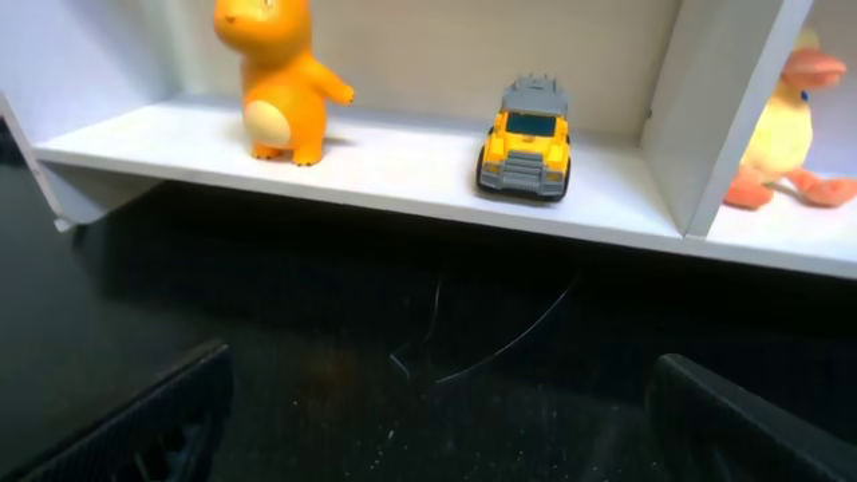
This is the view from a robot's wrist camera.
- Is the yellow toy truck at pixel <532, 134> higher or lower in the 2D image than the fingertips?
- Higher.
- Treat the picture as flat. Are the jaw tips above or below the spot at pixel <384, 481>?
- Above.
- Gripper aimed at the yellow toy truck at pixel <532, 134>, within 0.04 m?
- No.
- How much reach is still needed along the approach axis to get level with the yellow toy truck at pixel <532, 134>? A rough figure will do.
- 22 cm.
